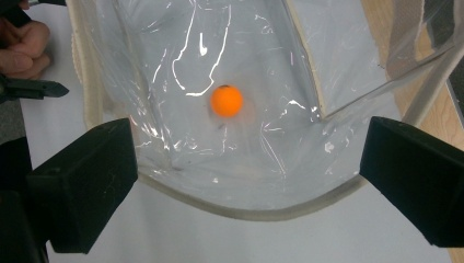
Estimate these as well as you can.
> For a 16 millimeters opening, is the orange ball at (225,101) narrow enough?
No
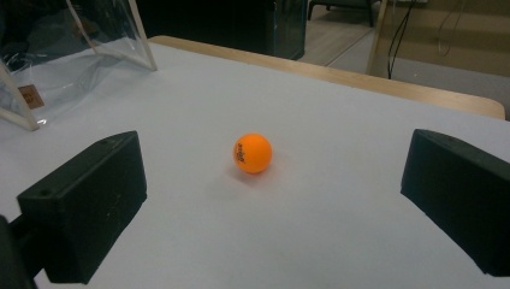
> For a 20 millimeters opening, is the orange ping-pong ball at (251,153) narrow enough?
No
